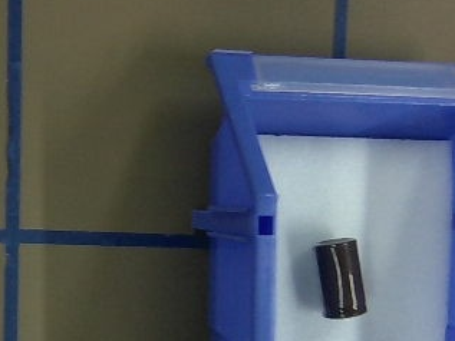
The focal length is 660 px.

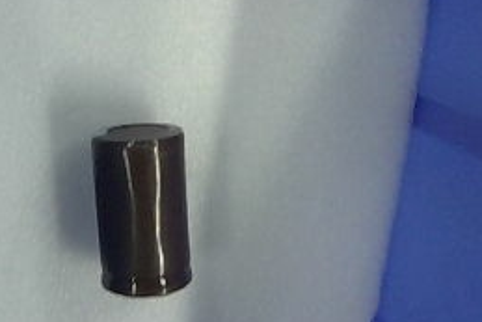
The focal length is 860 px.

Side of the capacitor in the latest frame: left.
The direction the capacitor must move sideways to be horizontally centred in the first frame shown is left.
